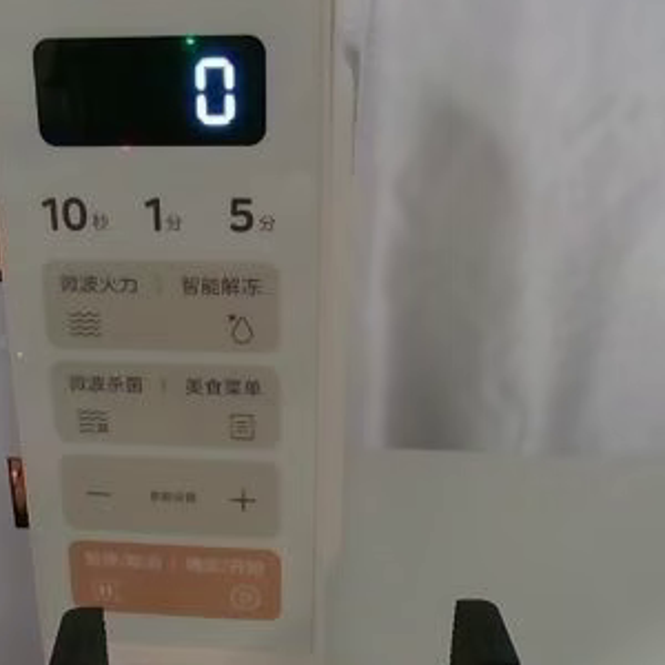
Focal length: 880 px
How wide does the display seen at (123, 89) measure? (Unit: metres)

That'd be about 0.024 m.

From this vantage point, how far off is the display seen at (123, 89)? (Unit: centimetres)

I'd estimate 19.7 cm.

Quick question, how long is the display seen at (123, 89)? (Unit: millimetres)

close to 52 mm

